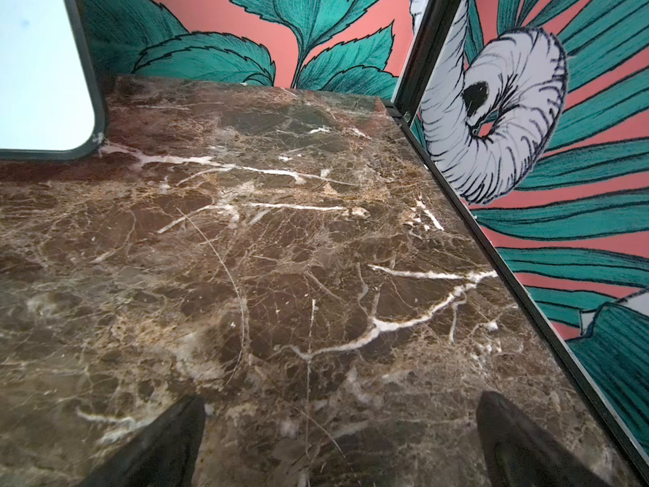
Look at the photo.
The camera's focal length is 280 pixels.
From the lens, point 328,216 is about 24 centimeters away.
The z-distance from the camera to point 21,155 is 16 centimeters.
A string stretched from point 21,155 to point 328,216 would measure 19 centimeters.
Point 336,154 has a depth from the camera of 31 centimeters.
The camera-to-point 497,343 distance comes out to 19 centimeters.
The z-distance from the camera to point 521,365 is 19 centimeters.
